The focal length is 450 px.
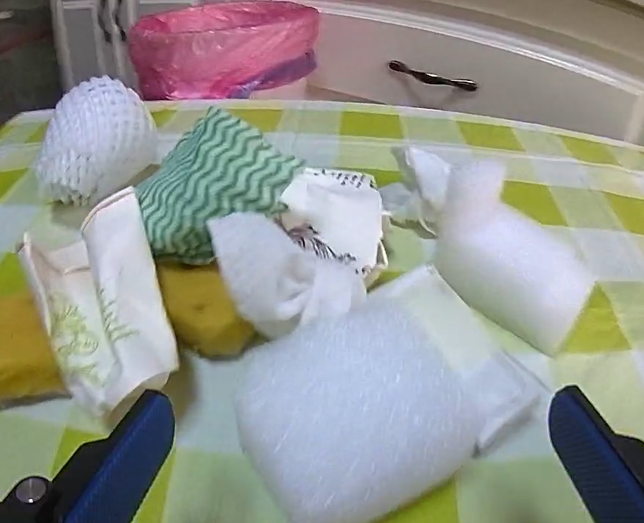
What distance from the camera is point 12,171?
35.3 cm

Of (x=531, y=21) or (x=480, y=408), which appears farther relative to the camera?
(x=531, y=21)

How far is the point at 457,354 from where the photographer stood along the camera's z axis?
0.579 feet

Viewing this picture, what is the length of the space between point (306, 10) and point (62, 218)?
0.43m

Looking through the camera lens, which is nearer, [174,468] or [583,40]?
[174,468]

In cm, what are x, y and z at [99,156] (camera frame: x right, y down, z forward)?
(-14.4, -6.7, 26.2)

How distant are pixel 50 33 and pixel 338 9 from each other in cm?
118.0

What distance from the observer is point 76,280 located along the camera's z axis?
0.17 meters

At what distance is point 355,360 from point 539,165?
0.31 metres

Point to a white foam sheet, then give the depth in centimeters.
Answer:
[355, 429], 13.0 centimeters

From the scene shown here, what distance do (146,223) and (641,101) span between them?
534 mm

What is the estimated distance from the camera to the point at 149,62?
0.47 m

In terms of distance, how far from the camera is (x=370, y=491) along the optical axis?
0.412 feet

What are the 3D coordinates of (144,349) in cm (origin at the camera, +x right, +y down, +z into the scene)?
(-6.7, 3.2, 16.0)

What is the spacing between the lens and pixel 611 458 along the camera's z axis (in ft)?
0.24

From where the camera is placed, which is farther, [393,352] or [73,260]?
[73,260]

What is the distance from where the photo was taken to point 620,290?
0.24 meters

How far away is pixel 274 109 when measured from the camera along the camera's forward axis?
1.406 feet
